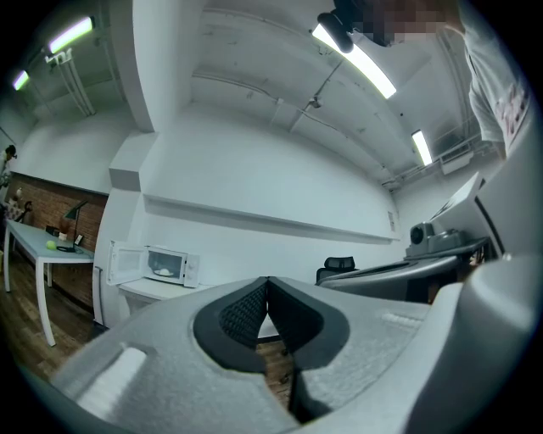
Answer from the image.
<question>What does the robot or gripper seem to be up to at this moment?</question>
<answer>Unclear; the gripper isn't visibly holding anything.</answer>
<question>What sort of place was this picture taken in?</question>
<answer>It's a large indoor room with white walls, a high ceiling with exposed pipes, and long strip lights.</answer>
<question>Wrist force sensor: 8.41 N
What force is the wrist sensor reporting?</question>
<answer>8.41 N</answer>
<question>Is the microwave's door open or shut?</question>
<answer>Open</answer>
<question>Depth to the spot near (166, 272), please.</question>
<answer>Around 0.79 m</answer>
